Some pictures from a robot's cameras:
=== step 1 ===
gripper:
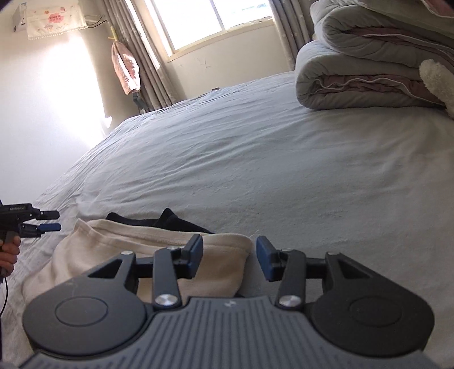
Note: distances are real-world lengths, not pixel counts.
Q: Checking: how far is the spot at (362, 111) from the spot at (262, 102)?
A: 33.9 cm
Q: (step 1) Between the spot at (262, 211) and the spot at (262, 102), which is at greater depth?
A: the spot at (262, 102)
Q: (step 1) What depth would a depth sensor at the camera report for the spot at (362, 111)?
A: 35.2 cm
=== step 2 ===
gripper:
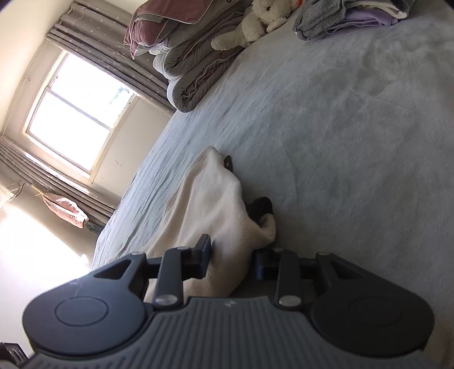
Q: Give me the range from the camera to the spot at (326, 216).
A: 12.1 cm
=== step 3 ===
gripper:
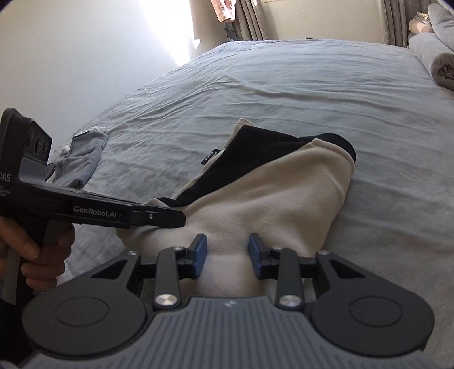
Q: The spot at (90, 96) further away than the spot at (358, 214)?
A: yes
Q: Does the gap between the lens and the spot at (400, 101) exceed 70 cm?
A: no
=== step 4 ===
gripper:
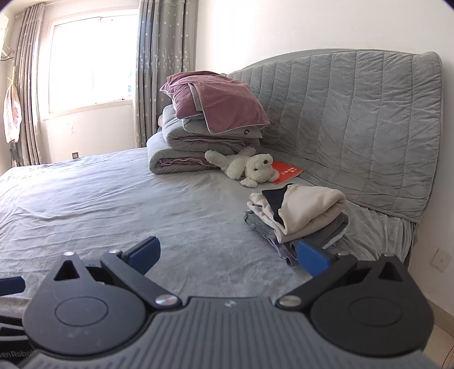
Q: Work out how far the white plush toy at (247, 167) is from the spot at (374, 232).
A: 56.8 cm
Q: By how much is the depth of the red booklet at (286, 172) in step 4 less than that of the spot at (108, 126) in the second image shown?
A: 142.7 cm
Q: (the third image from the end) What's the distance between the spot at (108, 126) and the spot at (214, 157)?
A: 270.7 cm
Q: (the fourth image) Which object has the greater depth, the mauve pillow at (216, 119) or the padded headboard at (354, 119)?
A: the mauve pillow
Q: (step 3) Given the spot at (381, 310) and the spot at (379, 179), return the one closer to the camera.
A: the spot at (381, 310)
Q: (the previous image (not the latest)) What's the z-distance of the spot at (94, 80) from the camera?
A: 135.8 cm
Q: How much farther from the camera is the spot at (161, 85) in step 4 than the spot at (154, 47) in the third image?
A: 65.7 cm
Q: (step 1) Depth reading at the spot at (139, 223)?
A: 29.6 cm
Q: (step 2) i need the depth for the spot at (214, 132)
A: 41.1 cm
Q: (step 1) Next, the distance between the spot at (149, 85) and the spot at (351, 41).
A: 241.5 cm
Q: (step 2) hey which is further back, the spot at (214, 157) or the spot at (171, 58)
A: the spot at (171, 58)
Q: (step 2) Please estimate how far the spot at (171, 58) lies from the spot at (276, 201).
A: 76.6 cm
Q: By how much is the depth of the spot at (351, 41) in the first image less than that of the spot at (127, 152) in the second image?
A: 216.8 cm
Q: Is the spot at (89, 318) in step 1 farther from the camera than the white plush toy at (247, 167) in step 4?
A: no
